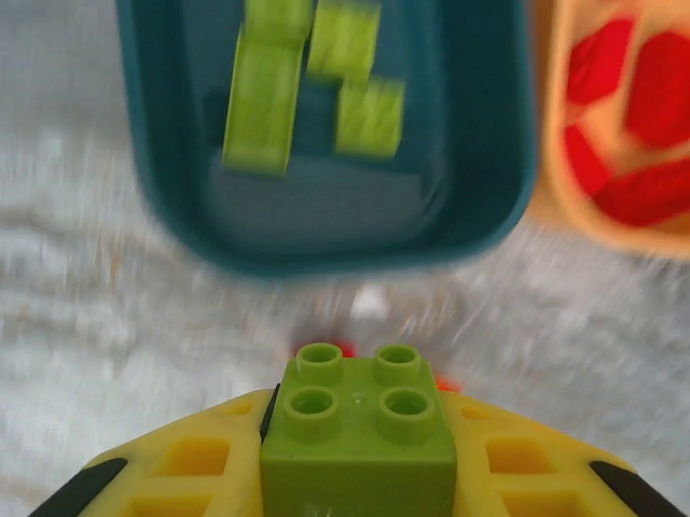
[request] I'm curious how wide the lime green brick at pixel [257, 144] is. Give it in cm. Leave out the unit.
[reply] 3.1
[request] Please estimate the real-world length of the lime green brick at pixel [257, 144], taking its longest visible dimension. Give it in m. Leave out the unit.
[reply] 0.064
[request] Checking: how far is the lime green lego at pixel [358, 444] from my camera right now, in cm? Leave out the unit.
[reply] 6.4
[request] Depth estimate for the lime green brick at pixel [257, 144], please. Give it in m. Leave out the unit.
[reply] 0.209
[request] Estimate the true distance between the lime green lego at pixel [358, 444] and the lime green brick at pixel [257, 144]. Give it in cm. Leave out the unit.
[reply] 17.5
